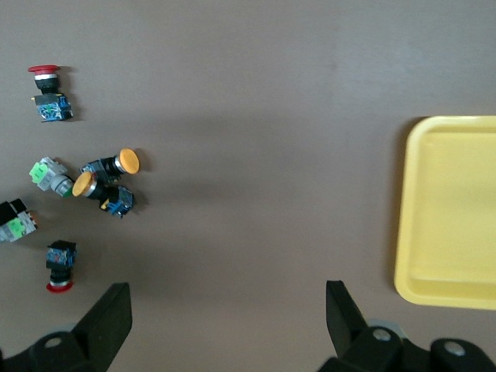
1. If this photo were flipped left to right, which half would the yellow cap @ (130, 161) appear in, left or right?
right
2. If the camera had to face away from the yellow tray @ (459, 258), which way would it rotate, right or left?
left
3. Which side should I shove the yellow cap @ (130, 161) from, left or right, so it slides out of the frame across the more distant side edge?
left
